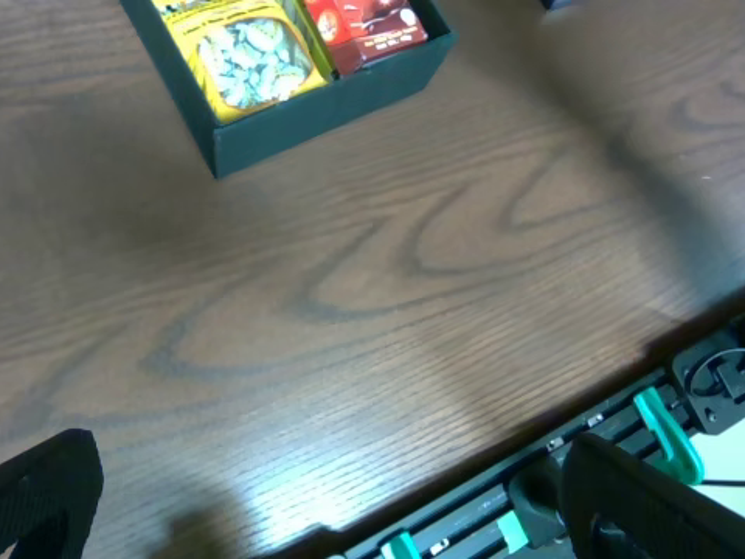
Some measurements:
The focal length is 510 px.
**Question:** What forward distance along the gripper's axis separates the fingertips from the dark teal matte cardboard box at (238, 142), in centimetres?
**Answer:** Approx. 29.5 centimetres

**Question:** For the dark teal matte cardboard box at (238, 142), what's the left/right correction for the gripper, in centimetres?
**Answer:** Left by 6.2 centimetres

